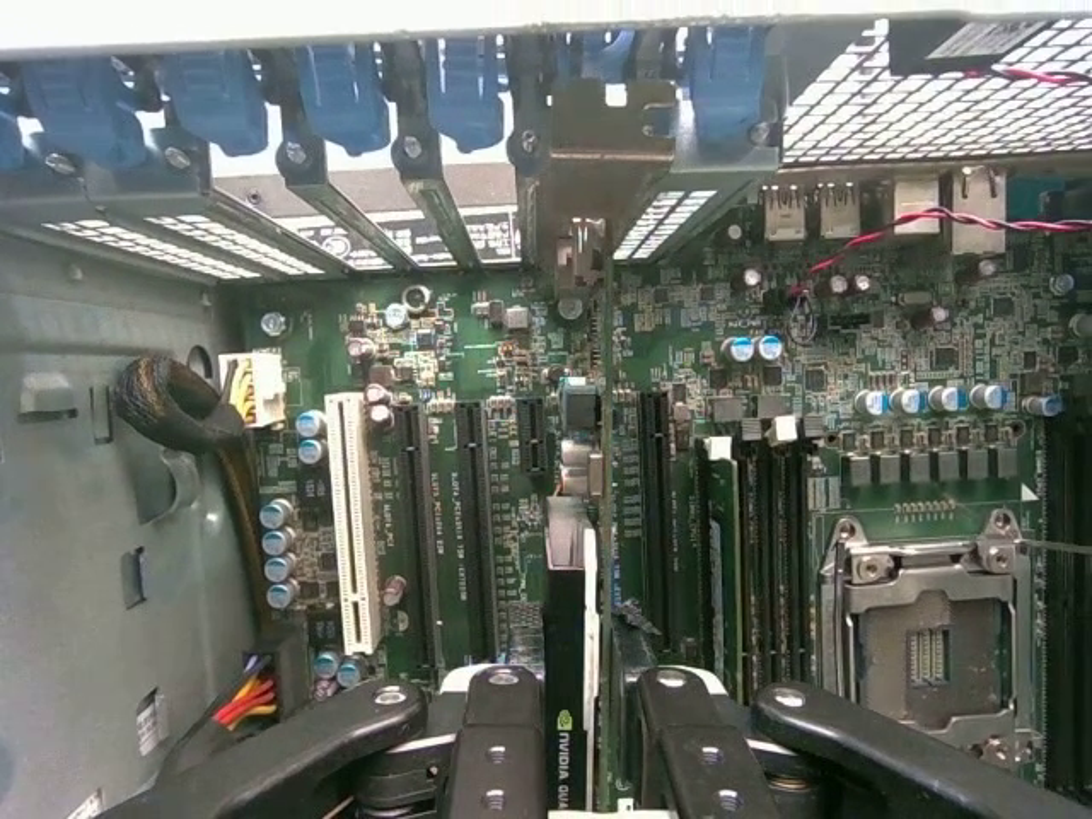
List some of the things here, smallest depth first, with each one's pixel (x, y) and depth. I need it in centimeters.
black cable bundle: [159, 396]; 16.4 cm
green motherboard: [836, 483]; 23.3 cm

